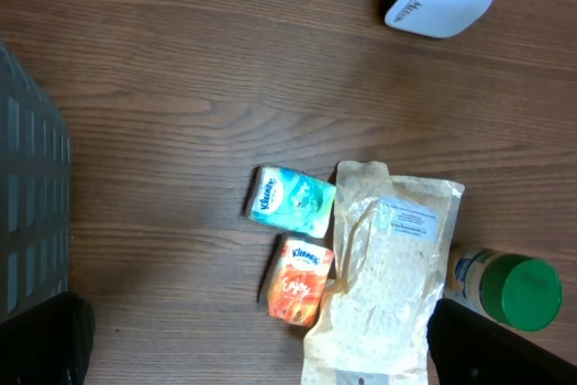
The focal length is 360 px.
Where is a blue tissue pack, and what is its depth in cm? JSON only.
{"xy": [291, 200], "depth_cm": 32.7}
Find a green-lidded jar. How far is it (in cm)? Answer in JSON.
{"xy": [514, 292], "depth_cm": 31.2}
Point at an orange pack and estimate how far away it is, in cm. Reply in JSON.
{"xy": [297, 279], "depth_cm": 33.2}
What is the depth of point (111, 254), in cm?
32.4
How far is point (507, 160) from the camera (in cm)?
41.1
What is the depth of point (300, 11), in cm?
36.0
